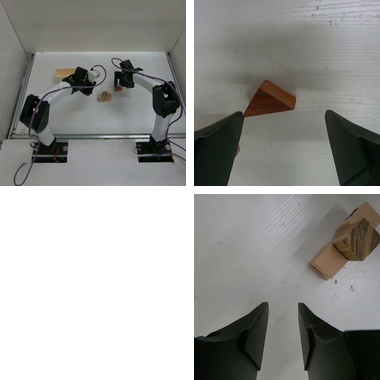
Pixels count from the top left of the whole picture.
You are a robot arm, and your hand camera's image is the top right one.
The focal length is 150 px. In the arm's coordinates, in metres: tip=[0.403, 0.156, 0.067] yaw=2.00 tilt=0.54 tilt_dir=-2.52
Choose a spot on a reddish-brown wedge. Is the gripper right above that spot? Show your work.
Reddish-brown wedge: at (270, 101)
Spot straight below the gripper: (285, 110)
Gap right in the image: about -0.014 m
Gap up in the image: about 0.010 m
Image right, in the arm's axes = (cos(yaw), sin(yaw)) = (cos(2.00), sin(2.00)) = (-0.416, 0.909)
Image up, in the arm's axes = (-sin(yaw), cos(yaw)) = (-0.909, -0.416)
Move = gap right * image right + gap up * image up = -0.014 * (-0.416, 0.909) + 0.010 * (-0.909, -0.416) = (-0.003, -0.017) m
New position = tip + move = (0.403, 0.156) + (-0.003, -0.017) = (0.400, 0.139) m
Distance to move = sqrt((-0.003)^2 + (-0.017)^2) = 0.017 m
Lined up (within 0.02 m)? 0.017 < 0.02, so yes
